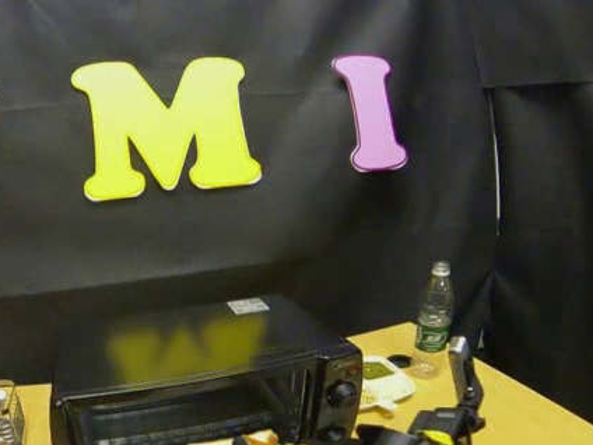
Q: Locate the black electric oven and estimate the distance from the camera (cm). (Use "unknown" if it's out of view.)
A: (192, 379), 37 centimeters
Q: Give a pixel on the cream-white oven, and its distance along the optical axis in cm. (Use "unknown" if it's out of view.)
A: unknown
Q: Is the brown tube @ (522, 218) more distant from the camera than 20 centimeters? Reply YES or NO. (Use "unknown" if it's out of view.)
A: unknown
